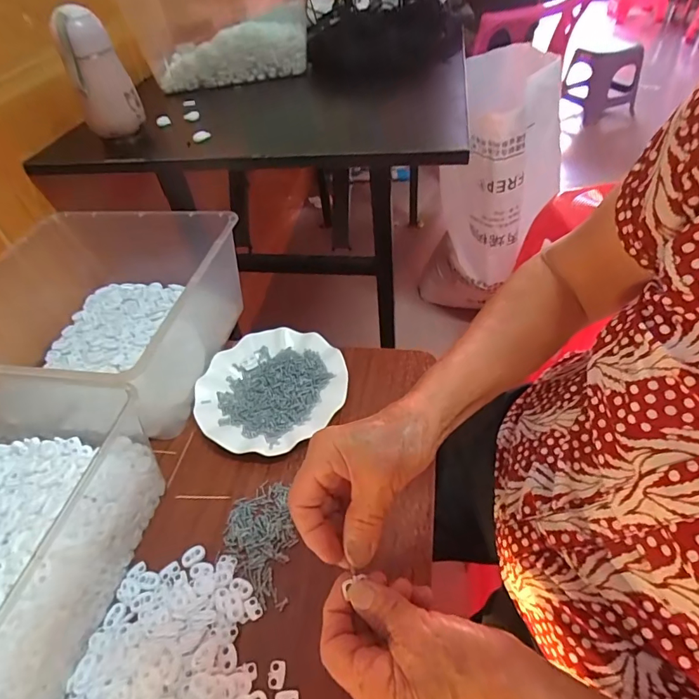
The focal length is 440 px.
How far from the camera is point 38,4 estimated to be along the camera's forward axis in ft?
2.362

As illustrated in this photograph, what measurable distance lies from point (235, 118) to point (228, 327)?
0.365 metres

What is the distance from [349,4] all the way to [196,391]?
2.882 ft

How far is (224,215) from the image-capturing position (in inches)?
24.43

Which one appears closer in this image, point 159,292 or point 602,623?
point 602,623

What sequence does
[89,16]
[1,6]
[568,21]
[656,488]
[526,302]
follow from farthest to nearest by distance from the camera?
1. [568,21]
2. [1,6]
3. [89,16]
4. [526,302]
5. [656,488]

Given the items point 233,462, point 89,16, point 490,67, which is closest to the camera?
point 233,462

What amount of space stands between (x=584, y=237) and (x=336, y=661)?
0.332 m

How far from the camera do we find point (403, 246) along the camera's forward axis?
72.02 inches

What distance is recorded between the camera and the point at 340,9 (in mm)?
893

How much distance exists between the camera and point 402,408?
11.74 inches

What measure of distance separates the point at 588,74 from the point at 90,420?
282.0 centimetres

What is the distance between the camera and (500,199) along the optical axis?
100.8 centimetres

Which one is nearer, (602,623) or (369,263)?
(602,623)

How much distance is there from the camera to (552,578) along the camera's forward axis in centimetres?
28.8

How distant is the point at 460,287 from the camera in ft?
4.217

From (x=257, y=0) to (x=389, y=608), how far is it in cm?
191.4

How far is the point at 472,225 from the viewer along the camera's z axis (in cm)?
110.8

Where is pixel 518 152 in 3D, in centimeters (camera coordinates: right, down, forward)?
(35.7, -41.6, 93.9)

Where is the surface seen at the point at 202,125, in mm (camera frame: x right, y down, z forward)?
(-229, -347, 689)

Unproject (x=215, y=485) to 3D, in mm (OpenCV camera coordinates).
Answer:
(-147, 150, 490)

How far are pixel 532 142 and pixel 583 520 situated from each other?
3.151 ft

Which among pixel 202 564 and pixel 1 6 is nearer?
pixel 202 564
